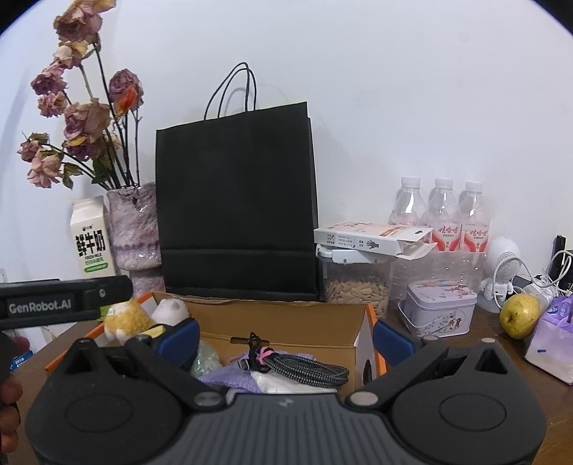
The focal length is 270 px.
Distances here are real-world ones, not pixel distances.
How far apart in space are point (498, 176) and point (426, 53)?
0.870 feet

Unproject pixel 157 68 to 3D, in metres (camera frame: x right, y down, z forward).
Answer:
(-0.280, -0.409, 0.411)

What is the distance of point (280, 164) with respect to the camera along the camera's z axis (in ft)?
1.075

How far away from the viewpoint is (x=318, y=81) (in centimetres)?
38.3

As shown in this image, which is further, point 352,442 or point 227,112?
point 227,112

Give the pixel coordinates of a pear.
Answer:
(519, 316)

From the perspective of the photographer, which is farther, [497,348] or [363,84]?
[363,84]

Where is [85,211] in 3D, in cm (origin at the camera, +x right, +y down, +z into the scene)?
(-36.8, -8.4, 37.8)

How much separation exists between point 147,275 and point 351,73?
0.509 metres

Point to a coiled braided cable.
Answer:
[301,368]

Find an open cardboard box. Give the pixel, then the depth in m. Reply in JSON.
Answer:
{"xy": [286, 322], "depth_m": 0.342}

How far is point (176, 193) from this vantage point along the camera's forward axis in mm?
373

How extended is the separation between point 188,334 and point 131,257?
37.0 centimetres

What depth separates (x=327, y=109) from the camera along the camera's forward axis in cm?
39.7

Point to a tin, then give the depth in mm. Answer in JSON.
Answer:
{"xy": [440, 309], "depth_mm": 320}

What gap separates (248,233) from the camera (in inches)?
14.44

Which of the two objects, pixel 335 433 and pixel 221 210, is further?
pixel 221 210

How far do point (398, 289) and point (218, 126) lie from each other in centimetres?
37.1

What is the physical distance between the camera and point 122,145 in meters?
0.328

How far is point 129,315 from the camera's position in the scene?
263 millimetres

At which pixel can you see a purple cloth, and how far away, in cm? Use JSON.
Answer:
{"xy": [229, 379], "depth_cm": 20.9}

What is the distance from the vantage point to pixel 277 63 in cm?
38.3

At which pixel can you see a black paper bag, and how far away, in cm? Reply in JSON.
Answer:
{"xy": [237, 204], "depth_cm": 35.9}
